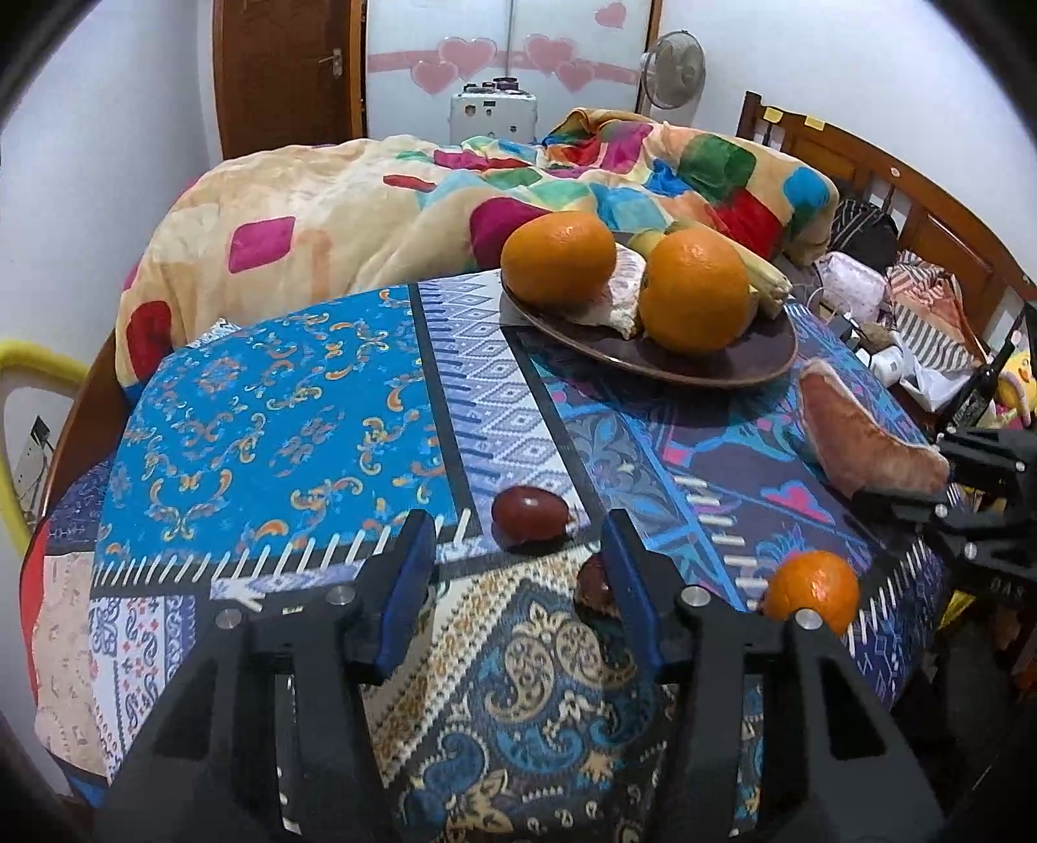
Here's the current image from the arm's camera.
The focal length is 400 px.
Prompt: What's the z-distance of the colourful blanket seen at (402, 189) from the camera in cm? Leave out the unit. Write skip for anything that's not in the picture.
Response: 46.4

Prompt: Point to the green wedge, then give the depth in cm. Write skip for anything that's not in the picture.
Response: skip

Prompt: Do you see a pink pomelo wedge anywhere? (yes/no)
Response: Yes.

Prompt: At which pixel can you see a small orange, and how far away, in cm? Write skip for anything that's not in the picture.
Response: (814, 591), 9.1 cm

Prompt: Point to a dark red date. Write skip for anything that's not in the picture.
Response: (530, 513)

